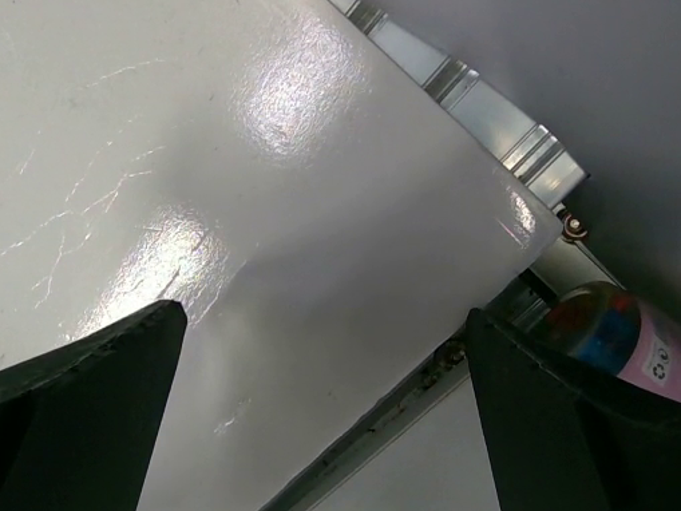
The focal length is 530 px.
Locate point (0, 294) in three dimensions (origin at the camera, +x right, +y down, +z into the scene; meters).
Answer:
(-0.123, 0.014, 0.189)

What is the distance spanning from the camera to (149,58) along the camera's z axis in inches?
6.25

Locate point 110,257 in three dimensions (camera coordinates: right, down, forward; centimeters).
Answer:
(-7.7, 0.1, 17.4)

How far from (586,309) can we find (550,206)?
0.095 feet

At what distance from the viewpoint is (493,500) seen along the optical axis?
165mm

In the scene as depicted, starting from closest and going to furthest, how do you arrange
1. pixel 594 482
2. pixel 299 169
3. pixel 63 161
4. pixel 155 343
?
pixel 594 482, pixel 155 343, pixel 299 169, pixel 63 161

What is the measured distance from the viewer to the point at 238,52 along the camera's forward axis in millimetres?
151

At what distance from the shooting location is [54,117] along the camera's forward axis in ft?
0.56

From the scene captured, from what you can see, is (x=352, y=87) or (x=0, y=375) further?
(x=352, y=87)

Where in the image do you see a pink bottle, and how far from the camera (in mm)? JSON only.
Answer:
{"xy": [610, 335], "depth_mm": 128}

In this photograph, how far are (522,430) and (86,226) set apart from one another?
14.7 cm

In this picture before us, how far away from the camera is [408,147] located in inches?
5.64

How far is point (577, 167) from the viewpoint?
0.458 feet

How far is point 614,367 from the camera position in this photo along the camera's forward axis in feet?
0.41

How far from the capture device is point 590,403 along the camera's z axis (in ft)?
0.26

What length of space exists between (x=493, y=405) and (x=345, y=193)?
0.226 ft

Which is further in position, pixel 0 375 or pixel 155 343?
pixel 155 343

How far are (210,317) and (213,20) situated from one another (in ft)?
0.29
